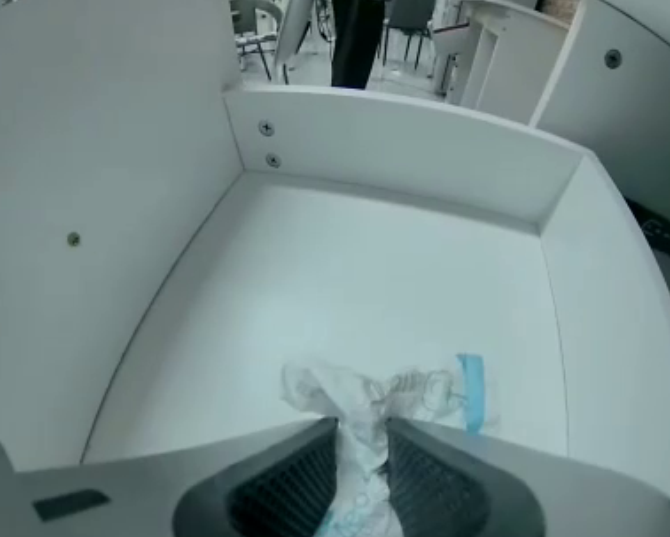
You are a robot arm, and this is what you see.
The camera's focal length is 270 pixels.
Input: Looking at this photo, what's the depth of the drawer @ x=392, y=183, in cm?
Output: 22.9 centimetres
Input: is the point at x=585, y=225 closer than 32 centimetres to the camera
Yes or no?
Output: Yes
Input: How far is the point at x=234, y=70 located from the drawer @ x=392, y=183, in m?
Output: 0.168 metres
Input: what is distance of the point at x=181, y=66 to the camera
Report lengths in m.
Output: 0.144 metres
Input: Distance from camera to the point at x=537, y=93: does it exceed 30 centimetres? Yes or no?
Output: Yes
